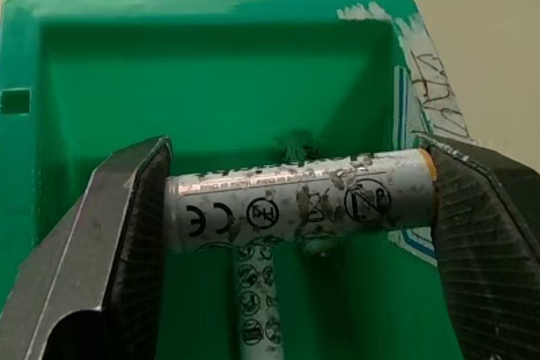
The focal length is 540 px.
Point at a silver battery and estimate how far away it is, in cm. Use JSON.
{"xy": [370, 191], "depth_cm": 9.1}
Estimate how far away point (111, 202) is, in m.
0.07
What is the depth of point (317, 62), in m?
0.17
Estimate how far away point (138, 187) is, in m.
0.08
